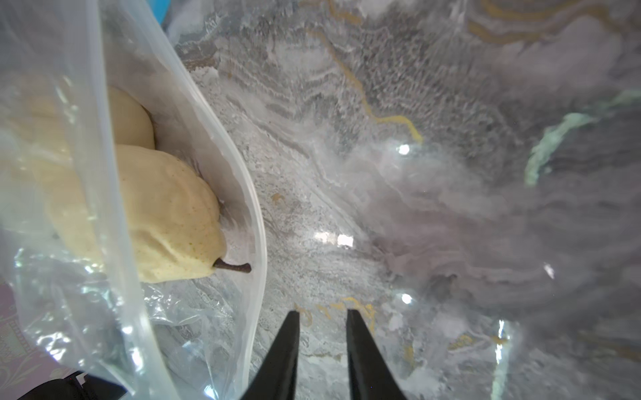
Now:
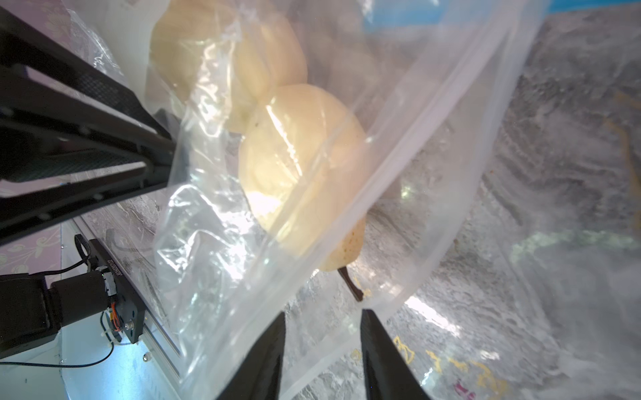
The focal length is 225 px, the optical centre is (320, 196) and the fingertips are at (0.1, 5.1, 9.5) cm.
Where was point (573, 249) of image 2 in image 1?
[346, 157]
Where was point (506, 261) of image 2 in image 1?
[316, 195]
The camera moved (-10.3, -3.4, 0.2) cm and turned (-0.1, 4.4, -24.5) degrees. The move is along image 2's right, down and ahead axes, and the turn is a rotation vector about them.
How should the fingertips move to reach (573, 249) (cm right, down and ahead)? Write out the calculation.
Same point in image 1: (346, 157)
Lens distortion: small
Without the rotation = (346, 157) rotated by (0.1, -4.4, 24.5) degrees = (343, 167)
Disparity in x = 343 - 573 = -230 px
Pixels from centre = 343 - 320 = 23 px
Depth = (focal length * move right - pixels from centre * move ahead) / disparity = (225 * (-10.3) - 23 * 0.2) / (-230) = (-2317.5 - 4.6) / (-230) = -2322.1 / (-230) = 10.1 cm
Right of the camera: about 11.4 cm
Down from the camera: about 2.2 cm
From the fingertips = (right, down, depth) - fingertips = (11.4, 2.2, 10.1) - (0.1, 5.1, 9.5) = (11.3, -2.9, 0.6) cm
Would the fingertips close on that exact spot? no
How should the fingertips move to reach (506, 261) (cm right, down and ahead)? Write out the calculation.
Same point in image 1: (316, 195)
Lens distortion: small
Without the rotation = (316, 195) rotated by (0.1, -4.4, 24.5) degrees = (300, 189)
Disparity in x = 300 - 506 = -206 px
Pixels from centre = 300 - 320 = -20 px
Depth = (focal length * move right - pixels from centre * move ahead) / disparity = (225 * (-10.3) - (-20) * 0.2) / (-206) = (-2317.5 - (-4)) / (-206) = -2313.5 / (-206) = 11.2 cm
Right of the camera: about 9.3 cm
Down from the camera: about 3.1 cm
From the fingertips = (right, down, depth) - fingertips = (9.3, 3.1, 11.2) - (0.1, 5.1, 9.5) = (9.2, -2.0, 1.7) cm
Would the fingertips close on that exact spot? no
